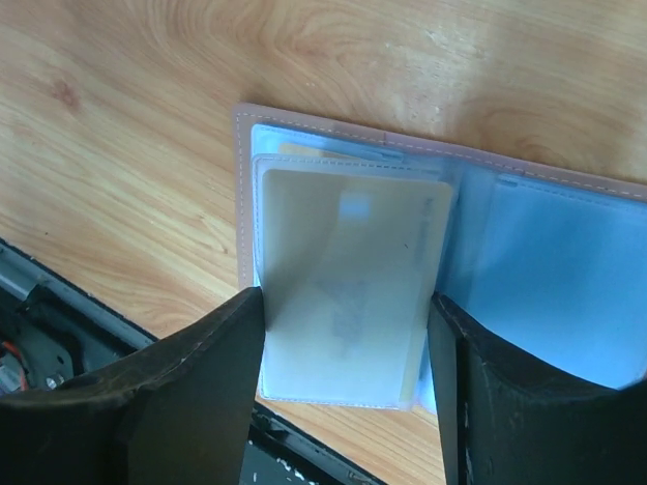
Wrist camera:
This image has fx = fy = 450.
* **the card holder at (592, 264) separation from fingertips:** 7.6 centimeters
